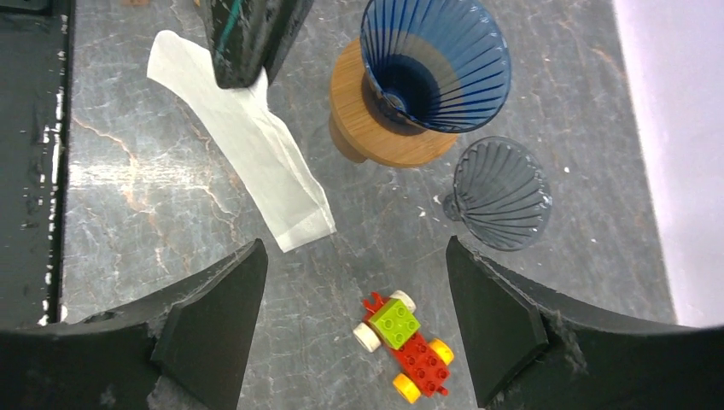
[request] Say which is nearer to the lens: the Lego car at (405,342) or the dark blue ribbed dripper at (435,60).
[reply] dark blue ribbed dripper
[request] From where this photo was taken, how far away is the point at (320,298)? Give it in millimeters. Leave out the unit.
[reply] 357
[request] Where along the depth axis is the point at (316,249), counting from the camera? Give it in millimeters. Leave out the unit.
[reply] 364
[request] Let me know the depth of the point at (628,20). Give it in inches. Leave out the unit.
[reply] 22.5
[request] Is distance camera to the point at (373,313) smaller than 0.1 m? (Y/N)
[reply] N
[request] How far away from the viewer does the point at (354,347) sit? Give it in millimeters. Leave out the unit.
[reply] 359
